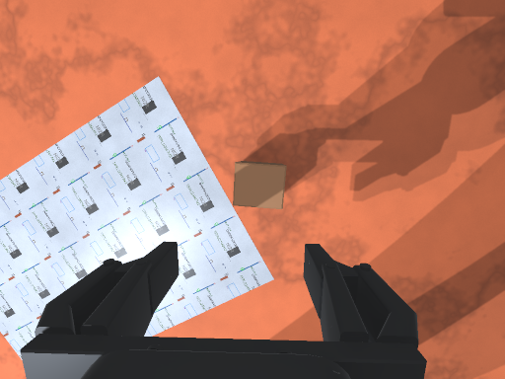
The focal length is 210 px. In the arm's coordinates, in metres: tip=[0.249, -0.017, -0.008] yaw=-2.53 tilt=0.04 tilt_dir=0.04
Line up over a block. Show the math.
Block: pixel (259, 185)
Going straight down, the gripper lands at: (249, 222)
Error right in the image ≈ 0.011 m
Error up in the image ≈ 0.042 m
Image right, in the arm's axes = (cos(yaw), sin(yaw)) = (cos(-2.53), sin(-2.53)) = (-0.819, -0.574)
Image up, in the arm's axes = (-sin(yaw), cos(yaw)) = (0.574, -0.819)
Move = error right × image right + error up × image up = 0.011 × (-0.819, -0.574) + 0.042 × (0.574, -0.819) = (0.015, -0.041) m
New position = tip + move = (0.249, -0.017) + (0.015, -0.041) = (0.264, -0.058) m
Distance to move = √(0.015² + (-0.041)²) = 0.044 m
Lined up to begin with (within 0.02 m)? 0.044 ≥ 0.02, so no
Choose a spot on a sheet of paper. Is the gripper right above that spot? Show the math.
Sheet of paper: pixel (122, 215)
Going straight down, the gripper lands at: (249, 222)
Error right in the image ≈ -0.121 m
Error up in the image ≈ 0.005 m
Image right, in the arm's axes = (cos(yaw), sin(yaw)) = (cos(-2.53), sin(-2.53)) = (-0.819, -0.574)
Image up, in the arm's axes = (-sin(yaw), cos(yaw)) = (0.574, -0.819)
Move = error right × image right + error up × image up = -0.121 × (-0.819, -0.574) + 0.005 × (0.574, -0.819) = (0.102, 0.065) m
New position = tip + move = (0.249, -0.017) + (0.102, 0.065) = (0.351, 0.048) m
Distance to move = √(0.102² + 0.065²) = 0.121 m
Lined up (within 0.02 m)? 0.121 ≥ 0.02, so no
